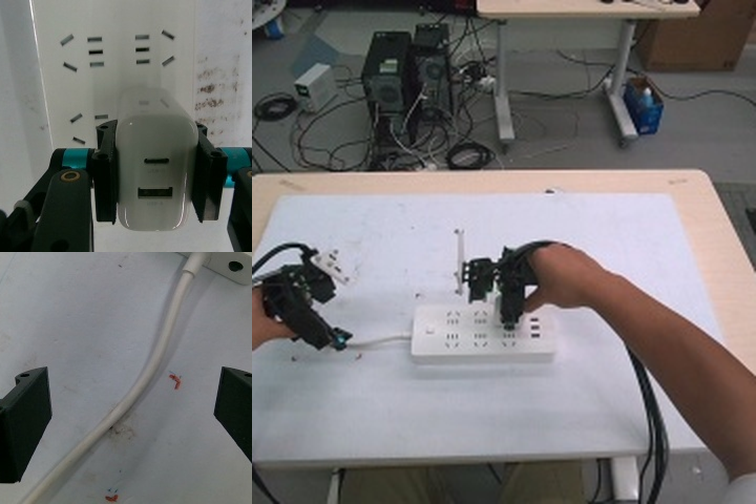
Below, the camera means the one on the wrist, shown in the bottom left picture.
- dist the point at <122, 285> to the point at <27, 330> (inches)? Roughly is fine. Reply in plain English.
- Measured point to point, the point at <122, 285> and the point at <27, 330> are 3 inches apart.
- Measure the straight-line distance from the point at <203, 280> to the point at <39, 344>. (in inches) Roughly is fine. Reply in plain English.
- The estimated distance from the point at <39, 344> to the point at <203, 280> is 5 inches.
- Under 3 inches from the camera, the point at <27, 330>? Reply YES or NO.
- NO.
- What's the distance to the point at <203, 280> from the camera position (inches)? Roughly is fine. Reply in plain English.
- The distance from the camera to the point at <203, 280> is 7 inches.
